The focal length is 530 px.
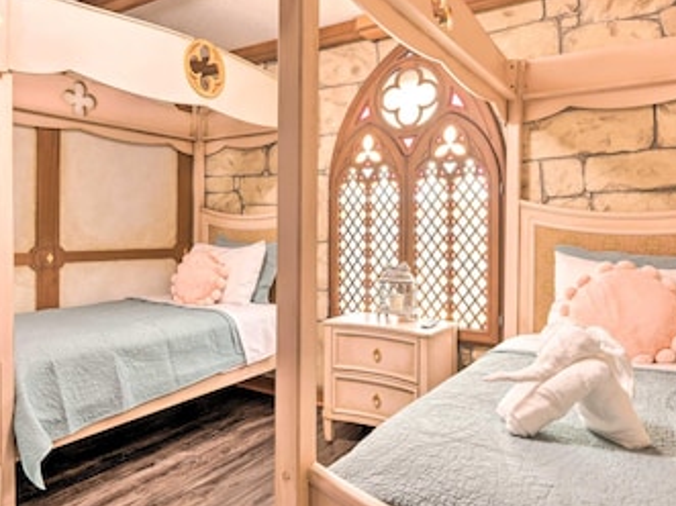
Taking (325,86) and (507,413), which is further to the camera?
(325,86)

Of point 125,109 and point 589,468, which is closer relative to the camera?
point 589,468

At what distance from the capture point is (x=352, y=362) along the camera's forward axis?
285 cm

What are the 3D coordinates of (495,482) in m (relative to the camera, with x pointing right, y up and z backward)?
(0.31, -0.46, -1.14)

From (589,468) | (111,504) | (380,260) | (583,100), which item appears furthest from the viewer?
(380,260)

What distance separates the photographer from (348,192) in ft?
11.0

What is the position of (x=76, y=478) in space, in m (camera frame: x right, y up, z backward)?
(-1.25, -1.07, -2.44)

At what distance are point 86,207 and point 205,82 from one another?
1431 millimetres

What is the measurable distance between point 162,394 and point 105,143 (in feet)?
6.12

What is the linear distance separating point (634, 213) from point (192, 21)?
275 centimetres

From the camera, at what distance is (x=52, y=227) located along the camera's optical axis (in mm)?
3217

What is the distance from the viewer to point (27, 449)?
75.4 inches

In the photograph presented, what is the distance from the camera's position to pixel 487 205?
2.96 meters

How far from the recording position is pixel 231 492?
94.1 inches

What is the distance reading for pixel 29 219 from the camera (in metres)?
3.11

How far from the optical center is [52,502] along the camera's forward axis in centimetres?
221

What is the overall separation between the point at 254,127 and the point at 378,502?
3179 mm

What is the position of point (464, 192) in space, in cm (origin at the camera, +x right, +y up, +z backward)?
(68, 34, -302)

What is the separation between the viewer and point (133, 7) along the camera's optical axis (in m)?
2.92

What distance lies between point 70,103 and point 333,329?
7.03 feet

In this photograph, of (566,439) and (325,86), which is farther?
(325,86)

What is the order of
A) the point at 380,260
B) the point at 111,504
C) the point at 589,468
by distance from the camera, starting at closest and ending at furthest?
1. the point at 589,468
2. the point at 111,504
3. the point at 380,260

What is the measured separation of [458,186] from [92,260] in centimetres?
242
